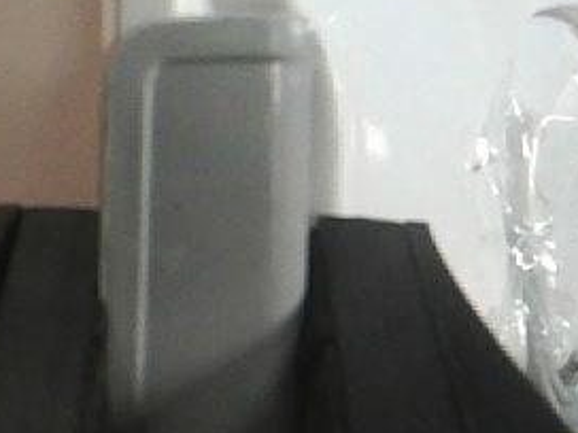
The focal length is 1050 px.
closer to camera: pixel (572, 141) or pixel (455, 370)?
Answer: Pixel (455, 370).
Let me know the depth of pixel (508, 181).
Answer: 20.0 cm.
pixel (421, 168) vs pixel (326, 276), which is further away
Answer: Pixel (421, 168).
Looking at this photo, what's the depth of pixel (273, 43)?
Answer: 9.8 cm.
